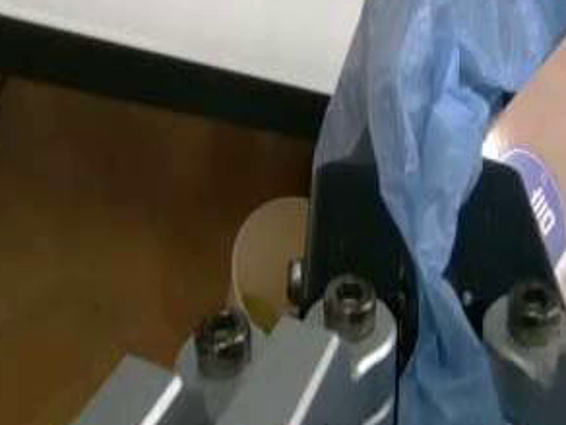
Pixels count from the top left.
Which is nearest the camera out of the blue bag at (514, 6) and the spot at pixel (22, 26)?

the blue bag at (514, 6)

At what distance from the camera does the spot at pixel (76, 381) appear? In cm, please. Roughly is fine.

102 cm

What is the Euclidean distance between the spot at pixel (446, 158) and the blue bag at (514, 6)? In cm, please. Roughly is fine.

5 cm

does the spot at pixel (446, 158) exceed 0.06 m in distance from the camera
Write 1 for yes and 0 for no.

1

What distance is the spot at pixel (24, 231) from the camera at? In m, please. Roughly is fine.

1.11 m

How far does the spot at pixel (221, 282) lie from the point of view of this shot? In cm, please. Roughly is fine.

116 cm

